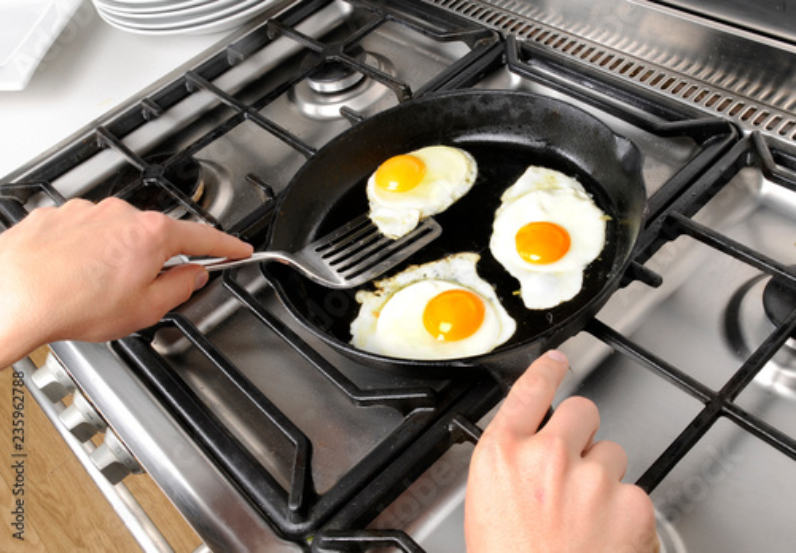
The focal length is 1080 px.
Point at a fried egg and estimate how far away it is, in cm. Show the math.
Location: (432, 313)
Edges: (352, 322), (502, 306)
Size in the image = sqrt((502 - 352)^2 + (322 - 306)^2) = 151 px
Real size ≈ 9.5 cm
Distance from the camera = focal length * real size / size in the image = 1080 * 9.5 / 151 = 67.9 cm
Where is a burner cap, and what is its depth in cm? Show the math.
Location: (155, 187)
Edges: (112, 192), (201, 179)
Size in the image = sqrt((201 - 112)^2 + (192 - 179)^2) = 90 px
Real size ≈ 6.5 cm
Distance from the camera = focal length * real size / size in the image = 1080 * 6.5 / 90 = 78.0 cm
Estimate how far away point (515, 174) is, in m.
0.75
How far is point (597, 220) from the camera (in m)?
0.70
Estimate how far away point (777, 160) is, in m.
0.70
